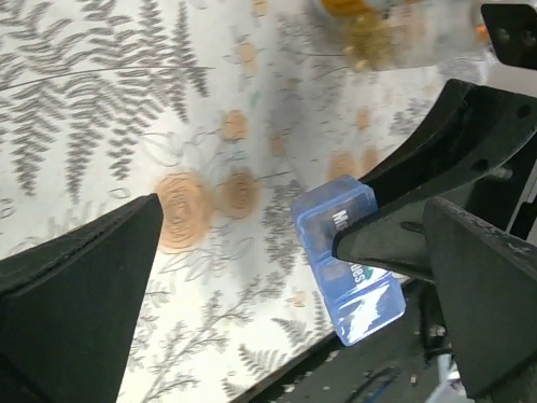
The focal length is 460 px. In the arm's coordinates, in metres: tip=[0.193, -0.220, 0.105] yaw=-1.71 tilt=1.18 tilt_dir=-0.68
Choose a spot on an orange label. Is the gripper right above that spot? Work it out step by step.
Orange label: pixel (343, 3)
Spot straight below the gripper: (126, 195)
Gap right in the image: about 0.138 m
Gap up in the image: about 0.121 m
Image right, in the arm's axes = (cos(yaw), sin(yaw)) = (cos(-1.71), sin(-1.71)) = (-0.139, -0.990)
Image up, in the arm's axes = (-sin(yaw), cos(yaw)) = (0.990, -0.139)
Move = gap right * image right + gap up * image up = 0.138 * (-0.139, -0.990) + 0.121 * (0.990, -0.139) = (0.101, -0.153) m
Goal = tip + move = (0.193, -0.220) + (0.101, -0.153) = (0.294, -0.373) m
Distance to move = sqrt(0.101^2 + (-0.153)^2) = 0.183 m
Lined up (within 0.02 m)? 0.183 >= 0.02, so no
